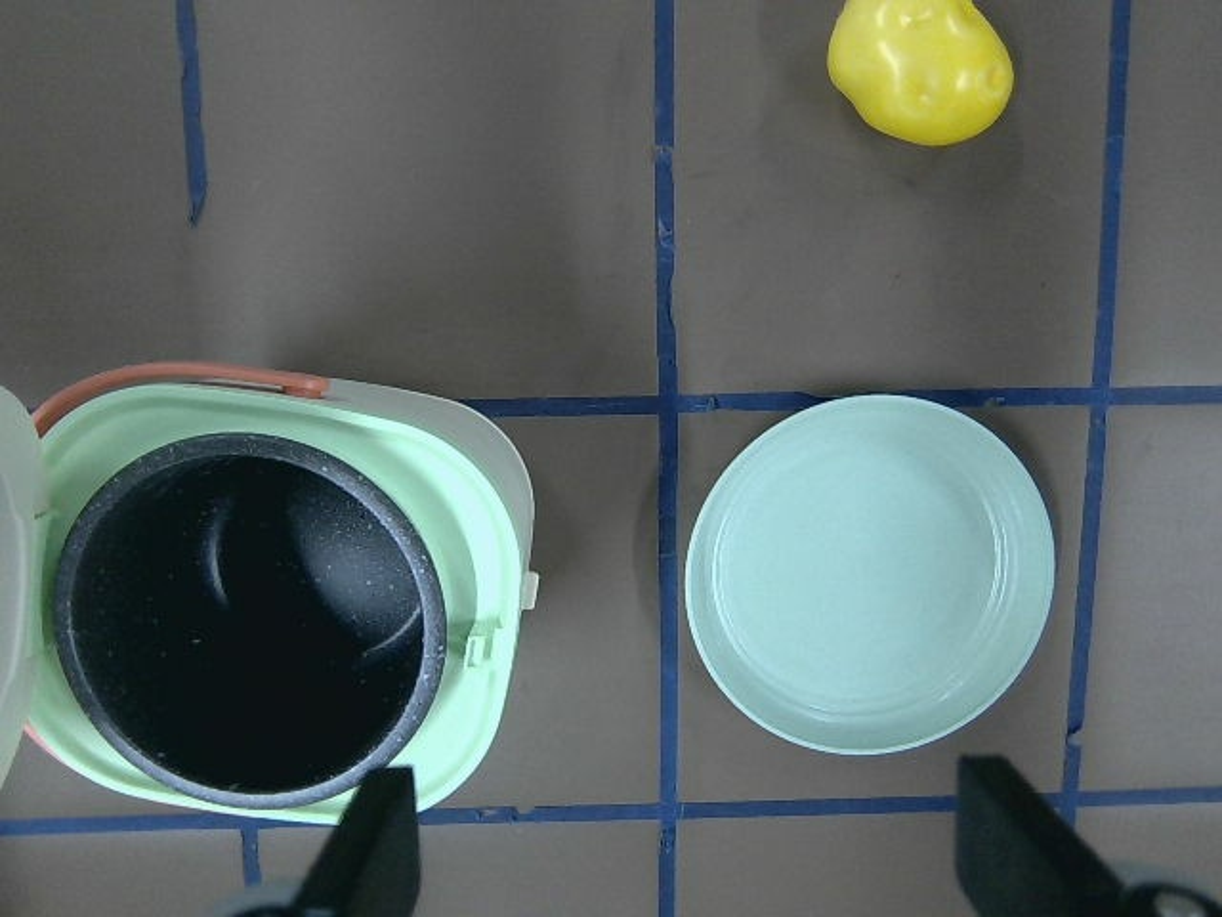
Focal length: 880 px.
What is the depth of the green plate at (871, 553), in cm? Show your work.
Real size ≈ 20.5 cm
Opposite edges: (686, 575), (1053, 575)
Size in the image = 1053 − 686 = 367 px
Distance from the camera = focal length × real size / size in the image = 880 × 20.5 / 367 = 49.2 cm
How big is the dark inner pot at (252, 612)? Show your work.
Real size ≈ 13.7 cm
Opposite edges: (56, 620), (443, 620)
Size in the image = 443 − 56 = 387 px
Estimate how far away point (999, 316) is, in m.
0.48
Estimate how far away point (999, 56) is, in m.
0.43
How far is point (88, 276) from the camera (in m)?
0.47
